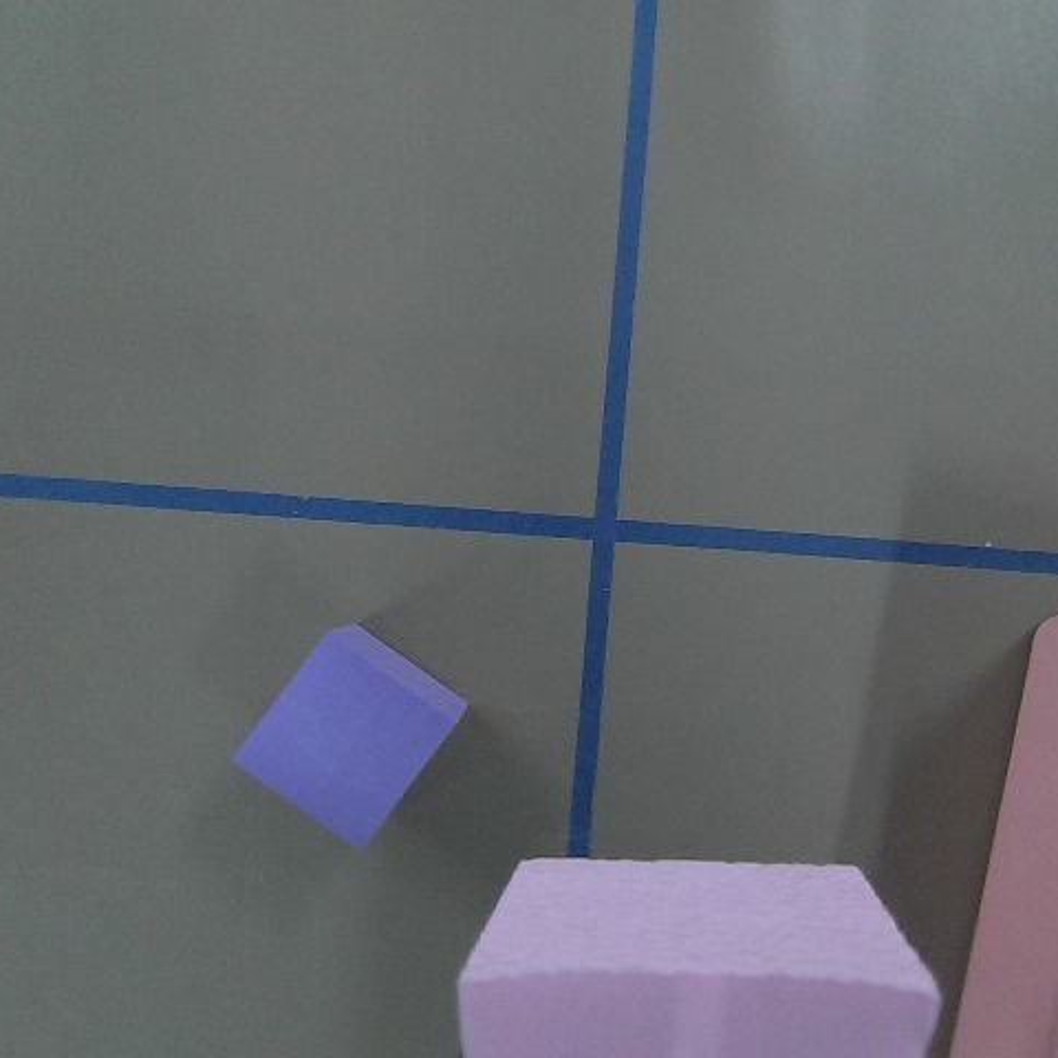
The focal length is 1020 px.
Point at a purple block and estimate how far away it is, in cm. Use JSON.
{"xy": [362, 717], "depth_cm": 38.6}
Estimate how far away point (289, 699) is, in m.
0.385
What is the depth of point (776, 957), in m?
0.126
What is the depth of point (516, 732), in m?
0.453
